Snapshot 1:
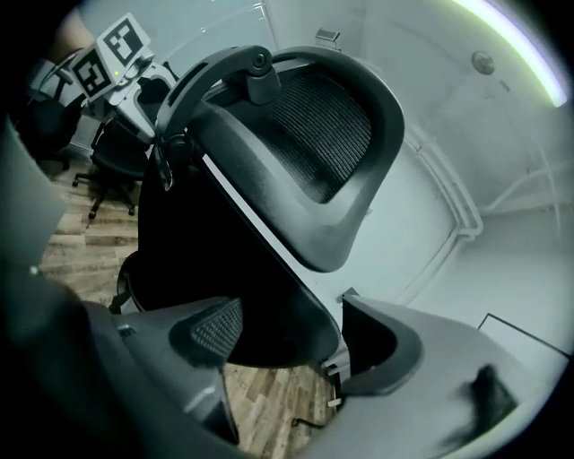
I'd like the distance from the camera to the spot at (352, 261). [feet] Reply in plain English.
That's 5 feet.
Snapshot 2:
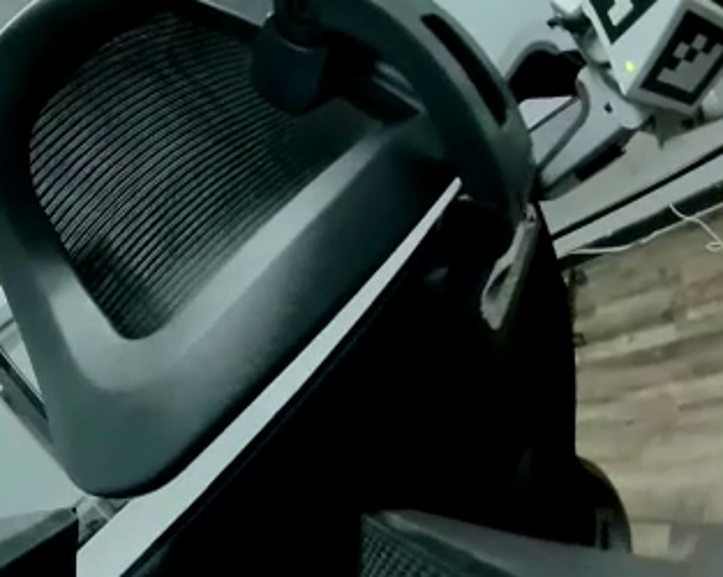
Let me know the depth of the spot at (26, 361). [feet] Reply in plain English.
About 4 feet from the camera.
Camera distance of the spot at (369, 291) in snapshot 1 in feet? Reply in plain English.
5 feet.
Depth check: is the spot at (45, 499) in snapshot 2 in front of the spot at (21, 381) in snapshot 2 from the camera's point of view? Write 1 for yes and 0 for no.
1
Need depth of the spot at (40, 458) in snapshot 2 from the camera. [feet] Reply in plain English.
It's roughly 3 feet from the lens.
